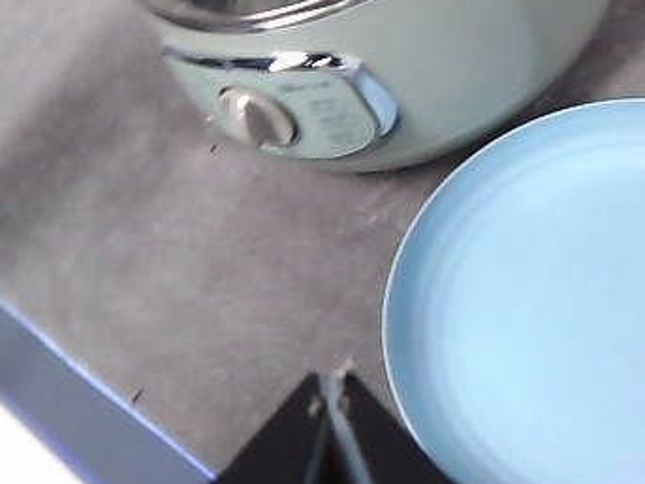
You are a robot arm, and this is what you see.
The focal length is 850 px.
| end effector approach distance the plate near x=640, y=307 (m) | 0.214 |
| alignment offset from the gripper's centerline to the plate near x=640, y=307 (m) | 0.134 right, 0.091 down |
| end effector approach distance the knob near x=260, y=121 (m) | 0.271 |
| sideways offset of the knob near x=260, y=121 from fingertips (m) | 0.032 left |
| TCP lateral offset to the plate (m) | 0.134 right |
